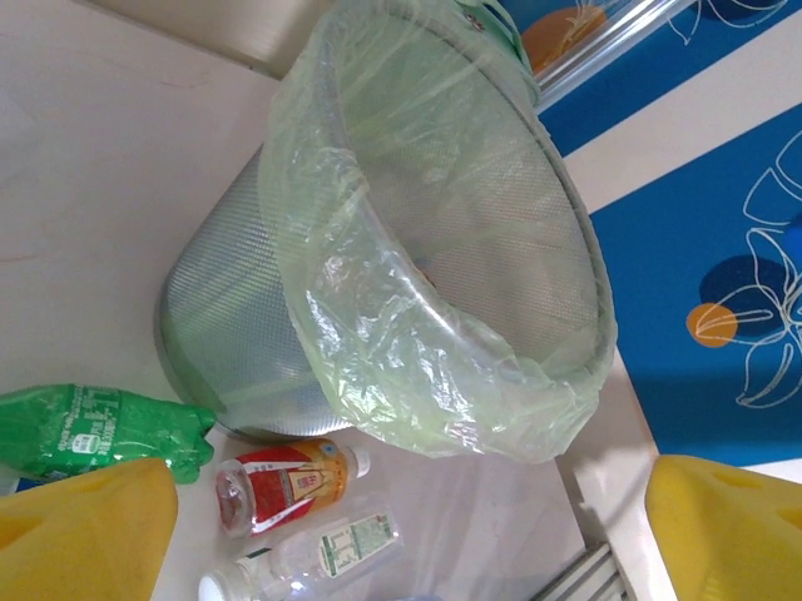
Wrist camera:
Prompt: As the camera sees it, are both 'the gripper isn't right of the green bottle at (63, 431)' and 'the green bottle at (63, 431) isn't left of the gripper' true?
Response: No.

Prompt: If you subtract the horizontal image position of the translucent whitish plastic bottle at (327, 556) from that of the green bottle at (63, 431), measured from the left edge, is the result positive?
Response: No.

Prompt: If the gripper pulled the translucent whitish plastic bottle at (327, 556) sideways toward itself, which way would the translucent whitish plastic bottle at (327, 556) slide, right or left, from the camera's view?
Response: Right.

